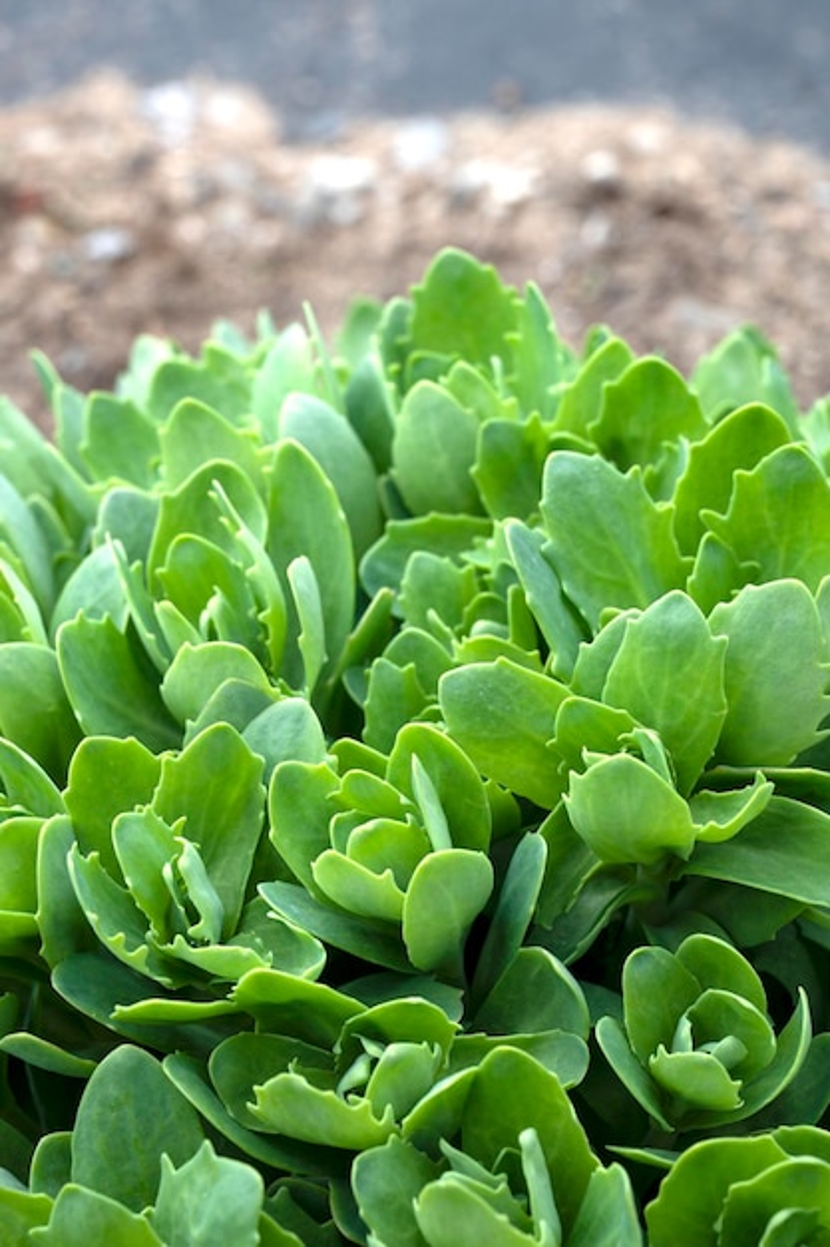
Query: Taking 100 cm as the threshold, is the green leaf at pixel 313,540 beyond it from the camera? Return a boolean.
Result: False
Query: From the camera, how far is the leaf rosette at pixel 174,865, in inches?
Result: Around 24.2 in.
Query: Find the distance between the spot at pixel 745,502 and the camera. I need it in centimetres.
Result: Around 64.7 cm.
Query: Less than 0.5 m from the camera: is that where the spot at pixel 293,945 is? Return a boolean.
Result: False
